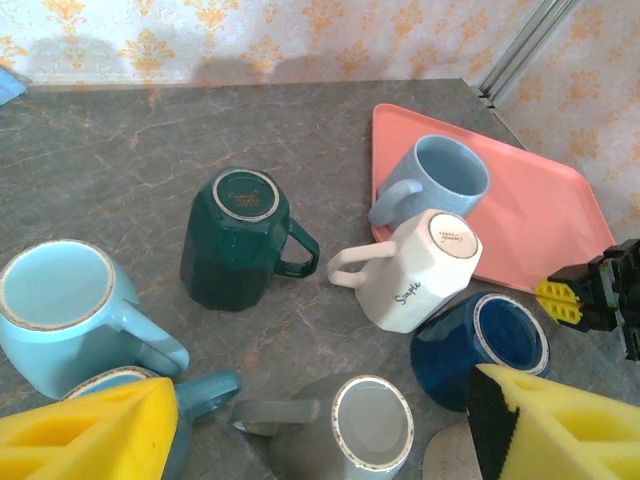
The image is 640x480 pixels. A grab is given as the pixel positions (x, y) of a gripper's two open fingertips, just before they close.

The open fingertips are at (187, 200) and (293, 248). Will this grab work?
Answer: Yes

